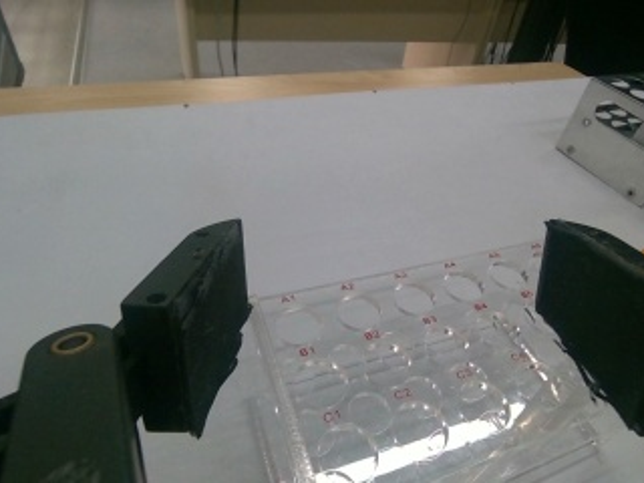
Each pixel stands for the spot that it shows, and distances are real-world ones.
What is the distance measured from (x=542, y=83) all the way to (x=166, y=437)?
0.58 meters

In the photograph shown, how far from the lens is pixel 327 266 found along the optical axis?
27.9 cm

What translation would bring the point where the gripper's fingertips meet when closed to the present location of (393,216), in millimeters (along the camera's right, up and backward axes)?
(37, 21, -212)

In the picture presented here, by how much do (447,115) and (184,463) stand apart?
1.308ft

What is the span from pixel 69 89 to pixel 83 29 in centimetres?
234.3

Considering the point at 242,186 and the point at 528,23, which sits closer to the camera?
the point at 242,186

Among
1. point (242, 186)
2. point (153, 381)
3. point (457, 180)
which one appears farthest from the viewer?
point (457, 180)

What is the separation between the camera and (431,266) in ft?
0.61

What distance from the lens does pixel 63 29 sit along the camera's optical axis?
2325 millimetres

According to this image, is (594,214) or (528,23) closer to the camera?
(594,214)

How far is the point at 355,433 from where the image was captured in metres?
0.13

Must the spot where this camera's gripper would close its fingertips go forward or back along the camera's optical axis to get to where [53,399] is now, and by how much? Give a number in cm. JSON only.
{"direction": "back", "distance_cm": 5.6}

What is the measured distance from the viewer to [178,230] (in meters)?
0.29

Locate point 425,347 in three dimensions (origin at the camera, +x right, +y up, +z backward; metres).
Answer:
(0.038, -0.039, -0.158)

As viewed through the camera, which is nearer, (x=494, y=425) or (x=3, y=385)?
(x=494, y=425)

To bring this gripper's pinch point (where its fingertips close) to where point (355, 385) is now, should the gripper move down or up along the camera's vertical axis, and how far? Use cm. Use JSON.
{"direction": "down", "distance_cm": 4.6}

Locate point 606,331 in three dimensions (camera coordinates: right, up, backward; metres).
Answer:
(0.055, -0.017, -0.080)

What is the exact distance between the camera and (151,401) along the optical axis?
72 mm

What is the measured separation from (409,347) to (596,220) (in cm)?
27.2

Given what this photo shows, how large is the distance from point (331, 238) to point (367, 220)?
0.03 meters

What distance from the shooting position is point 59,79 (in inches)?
74.63

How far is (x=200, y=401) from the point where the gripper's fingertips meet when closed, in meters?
0.06

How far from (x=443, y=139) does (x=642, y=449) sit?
29.3cm

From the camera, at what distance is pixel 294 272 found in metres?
0.27

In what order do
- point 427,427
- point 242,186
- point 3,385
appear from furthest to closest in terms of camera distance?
1. point 242,186
2. point 3,385
3. point 427,427

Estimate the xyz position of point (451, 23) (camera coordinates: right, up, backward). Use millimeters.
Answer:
(501, 838, -1641)

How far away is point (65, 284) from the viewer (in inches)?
9.92
